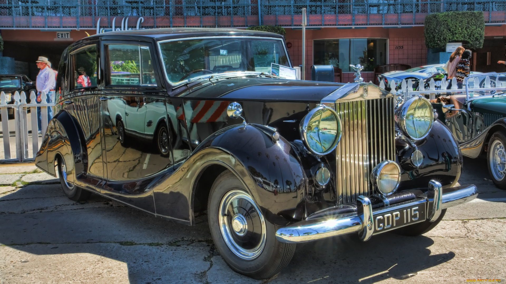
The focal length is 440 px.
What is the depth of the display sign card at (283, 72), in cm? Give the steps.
Edges: (271, 68), (295, 74)
Real size ≈ 23.0 cm
Size in the image = √((295 − 271)² + (74 − 68)²) = 25 px
Depth = focal length × real size ÷ size in the image = 440 × 23.0 ÷ 25 = 404.8 cm
